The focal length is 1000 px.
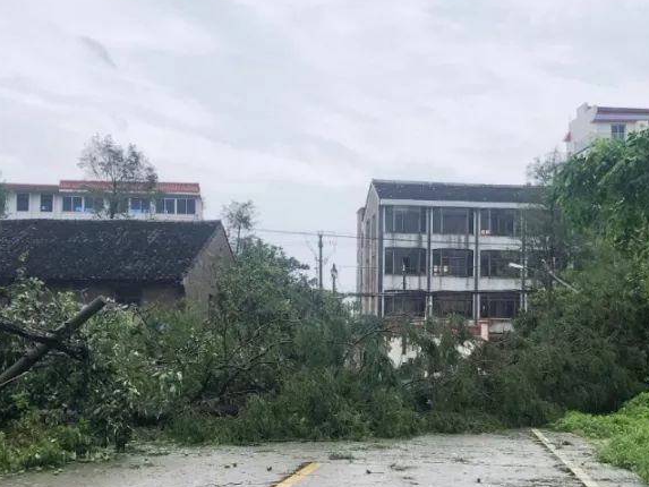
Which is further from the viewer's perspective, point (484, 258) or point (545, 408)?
point (484, 258)

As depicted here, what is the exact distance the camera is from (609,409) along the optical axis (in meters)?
23.2

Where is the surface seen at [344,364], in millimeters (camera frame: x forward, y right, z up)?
(20342, 418, -2466)

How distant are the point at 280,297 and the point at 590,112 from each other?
50.3 m

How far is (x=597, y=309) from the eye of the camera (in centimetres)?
2444

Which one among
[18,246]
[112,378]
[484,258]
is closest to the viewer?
[112,378]

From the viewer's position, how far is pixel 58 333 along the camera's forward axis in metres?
14.8

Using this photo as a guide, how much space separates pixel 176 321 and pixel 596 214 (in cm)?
1324

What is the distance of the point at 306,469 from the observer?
44.5ft

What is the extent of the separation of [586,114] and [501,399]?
48811 millimetres

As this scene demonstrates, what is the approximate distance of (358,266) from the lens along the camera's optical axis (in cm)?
7332

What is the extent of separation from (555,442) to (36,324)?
9.62 meters

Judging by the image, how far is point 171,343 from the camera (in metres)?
18.9

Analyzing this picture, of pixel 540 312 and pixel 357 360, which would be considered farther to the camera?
pixel 540 312

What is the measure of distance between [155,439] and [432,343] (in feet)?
22.7

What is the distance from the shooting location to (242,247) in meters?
49.2

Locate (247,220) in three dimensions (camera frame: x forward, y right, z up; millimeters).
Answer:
(61364, -4694, 1399)

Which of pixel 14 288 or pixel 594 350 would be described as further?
pixel 594 350

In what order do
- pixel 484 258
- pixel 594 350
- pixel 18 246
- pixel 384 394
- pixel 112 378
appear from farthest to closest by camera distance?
pixel 484 258 → pixel 18 246 → pixel 594 350 → pixel 384 394 → pixel 112 378

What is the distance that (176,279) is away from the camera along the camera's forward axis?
114ft

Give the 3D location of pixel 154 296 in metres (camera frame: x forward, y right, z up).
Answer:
(35.32, -5.97, -1.86)

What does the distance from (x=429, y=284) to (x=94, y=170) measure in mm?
20739

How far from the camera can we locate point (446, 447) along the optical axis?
1722 cm
